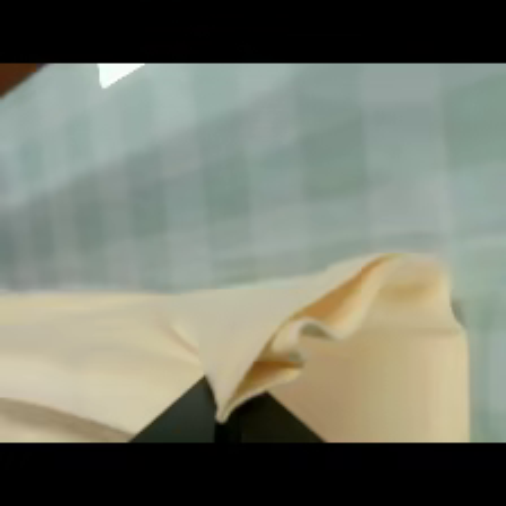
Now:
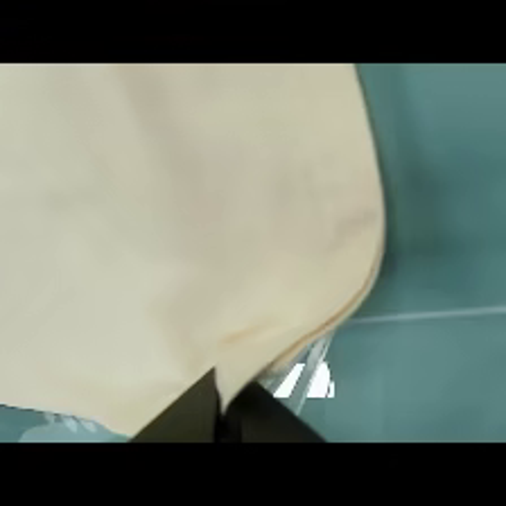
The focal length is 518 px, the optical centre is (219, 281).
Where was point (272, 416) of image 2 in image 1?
on the gripper
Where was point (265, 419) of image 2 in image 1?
on the gripper
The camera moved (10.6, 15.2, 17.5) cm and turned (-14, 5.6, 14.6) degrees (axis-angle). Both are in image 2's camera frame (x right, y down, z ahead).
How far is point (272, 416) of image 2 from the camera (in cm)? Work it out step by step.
Same point in image 1: it moves with the camera, so can't triangulate
Estimated depth: about 14.4 cm
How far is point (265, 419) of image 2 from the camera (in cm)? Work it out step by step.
Same point in image 1: it moves with the camera, so can't triangulate
Estimated depth: about 14.4 cm
